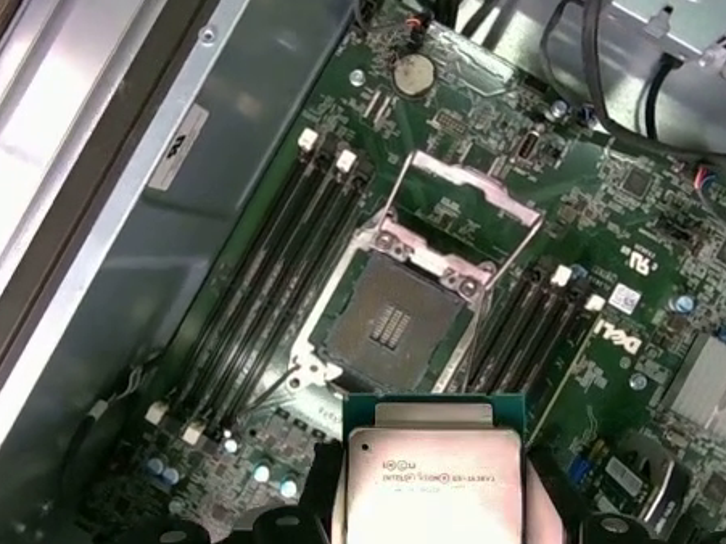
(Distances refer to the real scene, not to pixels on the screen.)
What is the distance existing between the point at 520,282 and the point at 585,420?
0.08 metres

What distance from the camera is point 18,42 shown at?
1.129ft

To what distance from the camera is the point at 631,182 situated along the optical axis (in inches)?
12.09

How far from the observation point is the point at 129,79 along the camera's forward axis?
16.5cm

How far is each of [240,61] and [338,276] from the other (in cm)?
12.9

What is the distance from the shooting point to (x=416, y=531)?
148mm

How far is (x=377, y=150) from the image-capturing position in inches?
12.31

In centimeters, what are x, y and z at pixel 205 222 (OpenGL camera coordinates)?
(-6.6, 2.1, -27.3)

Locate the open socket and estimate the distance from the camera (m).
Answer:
(398, 322), 0.311 m

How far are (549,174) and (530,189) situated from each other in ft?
0.04

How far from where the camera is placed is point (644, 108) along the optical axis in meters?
0.32

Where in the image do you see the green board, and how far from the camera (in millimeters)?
(643,253), 308 millimeters

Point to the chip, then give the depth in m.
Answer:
[433,515], 0.148 m

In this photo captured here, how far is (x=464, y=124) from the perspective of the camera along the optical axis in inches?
12.19

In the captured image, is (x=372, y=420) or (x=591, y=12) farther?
(x=591, y=12)

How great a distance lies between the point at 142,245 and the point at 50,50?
187 mm

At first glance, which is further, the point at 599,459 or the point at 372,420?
the point at 599,459

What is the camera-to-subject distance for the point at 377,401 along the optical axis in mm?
157

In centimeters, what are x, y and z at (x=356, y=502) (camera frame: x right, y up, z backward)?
(-0.1, -5.3, -15.0)

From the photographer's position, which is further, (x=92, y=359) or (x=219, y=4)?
(x=92, y=359)
